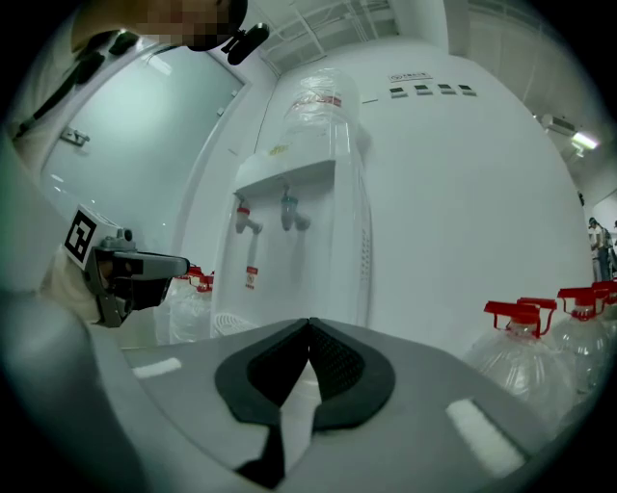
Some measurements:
<question>Work out which of point <411, 225> and point <190, 241> is closer to the camera.</question>
<answer>Point <411, 225>.</answer>
<question>Quick check: how far is point <190, 241> from point <190, 326>? Give it in millimetres.</question>
<answer>621 millimeters.</answer>
<question>Where along the depth axis is point <179, 237>, counting from the camera? Give it in millimetres.</question>
<answer>702 millimeters.</answer>
<question>how far away is point <291, 126> from the camera in this shot
Give it in millimetres.</question>
<answer>361 millimeters.</answer>
<question>between point <190, 326> and point <183, 208> which is further from camera</question>
<answer>Point <183, 208>.</answer>
